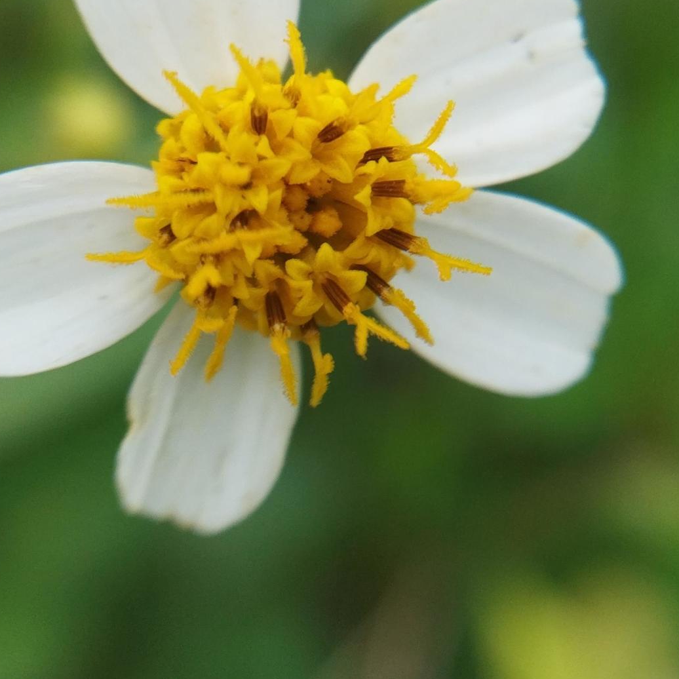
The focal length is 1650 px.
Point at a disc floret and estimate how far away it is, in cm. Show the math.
Pixel: (291, 211)
Edges: (90, 255), (470, 194)
Apparent span = √((470 - 90)² + (255 - 194)²) = 385 px
True span ≈ 1.3 cm
Depth = focal length × true span / apparent span = 1650 × 1.3 / 385 = 5.6 cm
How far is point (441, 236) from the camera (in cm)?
5.9
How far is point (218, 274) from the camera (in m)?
0.056
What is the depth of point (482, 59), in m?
0.057
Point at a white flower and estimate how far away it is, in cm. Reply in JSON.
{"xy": [269, 187], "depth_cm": 5.7}
